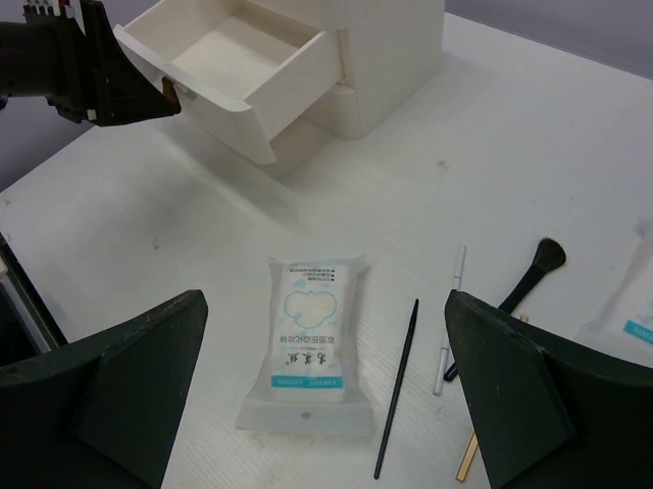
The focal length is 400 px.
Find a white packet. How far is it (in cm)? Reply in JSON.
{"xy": [308, 342], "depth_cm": 34.7}
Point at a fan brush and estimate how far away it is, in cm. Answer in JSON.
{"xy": [536, 270], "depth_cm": 38.2}
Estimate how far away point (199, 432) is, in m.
0.365
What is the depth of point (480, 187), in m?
0.447
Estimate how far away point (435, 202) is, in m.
0.448
